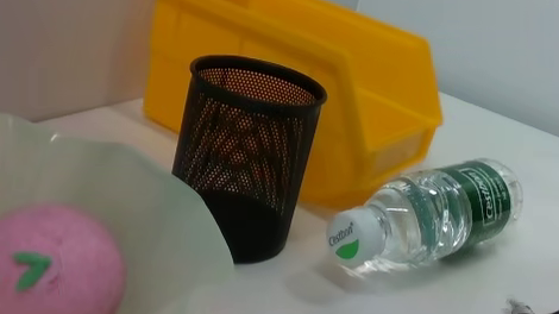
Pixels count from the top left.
Judging by the image, how wide do you think the bottle at (428, 213) is? Answer in a sentence. Answer: Side to side, the width of the bottle at (428, 213) is about 2.4 in.
